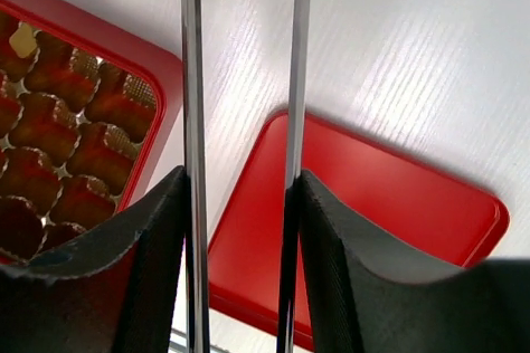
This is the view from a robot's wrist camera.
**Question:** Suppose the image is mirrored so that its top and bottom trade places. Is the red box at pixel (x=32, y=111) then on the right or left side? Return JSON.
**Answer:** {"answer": "left"}

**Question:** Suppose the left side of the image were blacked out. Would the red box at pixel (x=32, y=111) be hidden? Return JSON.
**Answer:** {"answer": "yes"}

